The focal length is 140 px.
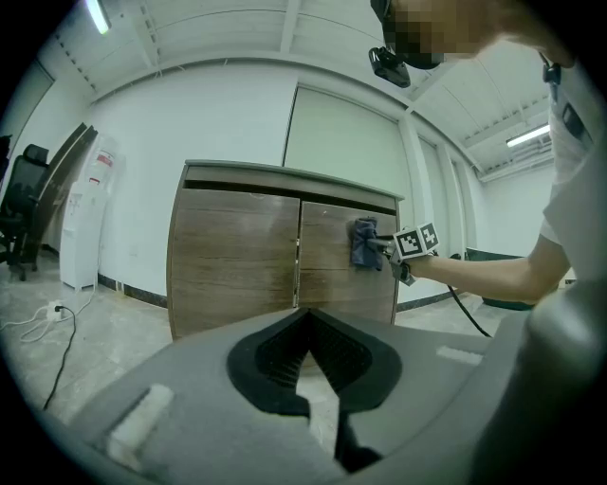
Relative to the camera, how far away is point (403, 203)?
1.388 meters

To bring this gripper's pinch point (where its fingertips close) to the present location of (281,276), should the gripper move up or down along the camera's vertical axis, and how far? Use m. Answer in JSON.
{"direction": "down", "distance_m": 0.048}

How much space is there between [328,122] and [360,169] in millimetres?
630

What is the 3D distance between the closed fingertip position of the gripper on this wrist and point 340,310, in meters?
0.356

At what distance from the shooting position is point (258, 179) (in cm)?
38.4

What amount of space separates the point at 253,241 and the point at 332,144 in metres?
1.372

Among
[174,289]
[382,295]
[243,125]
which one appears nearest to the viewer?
[174,289]

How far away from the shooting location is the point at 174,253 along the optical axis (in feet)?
1.038

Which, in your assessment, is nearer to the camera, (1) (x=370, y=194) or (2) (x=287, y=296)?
(2) (x=287, y=296)

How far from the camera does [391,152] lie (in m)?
1.413

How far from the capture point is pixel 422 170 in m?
1.315

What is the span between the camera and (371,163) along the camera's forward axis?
1.336 metres

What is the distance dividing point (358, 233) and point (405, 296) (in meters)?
1.148

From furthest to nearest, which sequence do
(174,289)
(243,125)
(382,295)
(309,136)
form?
(309,136)
(243,125)
(382,295)
(174,289)

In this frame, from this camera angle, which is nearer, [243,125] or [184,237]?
[184,237]

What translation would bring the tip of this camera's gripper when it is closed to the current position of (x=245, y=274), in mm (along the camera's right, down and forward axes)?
(-165, 40, 251)

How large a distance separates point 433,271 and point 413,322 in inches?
39.85

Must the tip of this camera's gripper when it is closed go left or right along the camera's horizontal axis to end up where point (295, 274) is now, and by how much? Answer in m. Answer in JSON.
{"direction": "left", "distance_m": 0.032}

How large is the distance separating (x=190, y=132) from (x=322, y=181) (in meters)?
1.278

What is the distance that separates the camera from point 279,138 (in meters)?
0.989

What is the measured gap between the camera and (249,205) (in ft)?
1.237

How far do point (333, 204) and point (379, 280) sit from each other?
0.303 meters

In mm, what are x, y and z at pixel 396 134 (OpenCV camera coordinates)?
(1262, -1436, 1476)

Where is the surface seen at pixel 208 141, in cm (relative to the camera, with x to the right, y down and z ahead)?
(-74.3, -76.0, 85.6)

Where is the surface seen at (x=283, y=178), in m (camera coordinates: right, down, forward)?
(-0.062, -0.180, 0.401)

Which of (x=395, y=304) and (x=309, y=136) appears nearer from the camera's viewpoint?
(x=395, y=304)

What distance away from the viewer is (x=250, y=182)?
379mm
